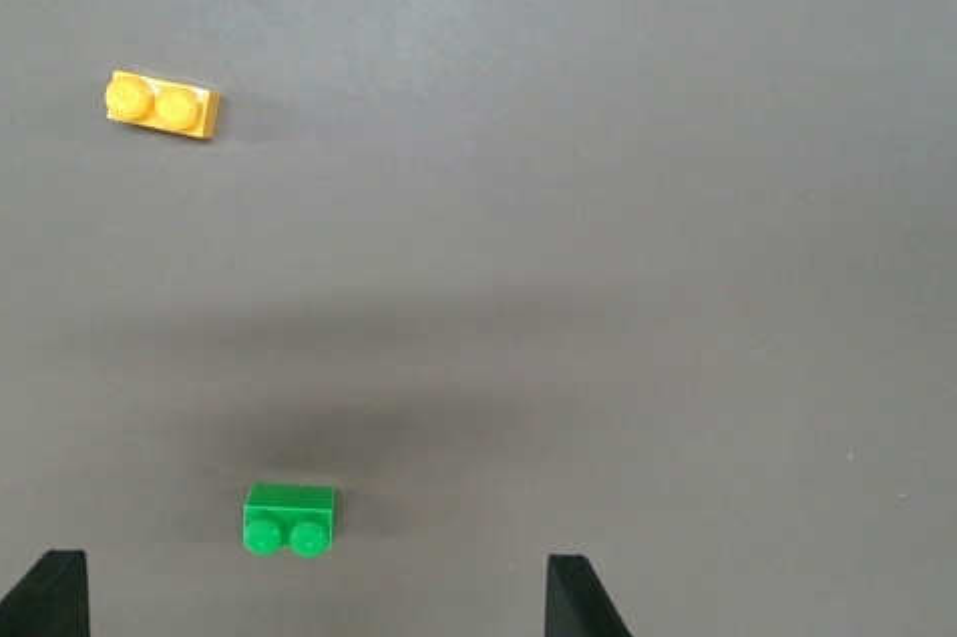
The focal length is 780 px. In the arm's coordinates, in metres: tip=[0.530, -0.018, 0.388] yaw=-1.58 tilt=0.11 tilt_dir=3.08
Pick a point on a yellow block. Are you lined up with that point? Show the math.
Yellow block: pixel (163, 105)
Where the gripper would land: (358, 254)
Offset right in the picture ≈ -0.118 m
Offset up in the picture ≈ 0.106 m
Picture right, in the arm's axes = (cos(yaw), sin(yaw)) = (cos(-1.58), sin(-1.58)) = (-0.009, -1.000)
Picture up, in the arm's axes = (-sin(yaw), cos(yaw)) = (1.000, -0.009)
Move = offset right · picture right + offset up · picture up = -0.118 · (-0.009, -1.000) + 0.106 · (1.000, -0.009) = (0.107, 0.117) m
Goal = tip + move = (0.530, -0.018) + (0.107, 0.117) = (0.637, 0.099) m
Length of the move = √(0.107² + 0.117²) = 0.159 m
Lined up (within 0.02 m)? 0.159 ≥ 0.02, so no
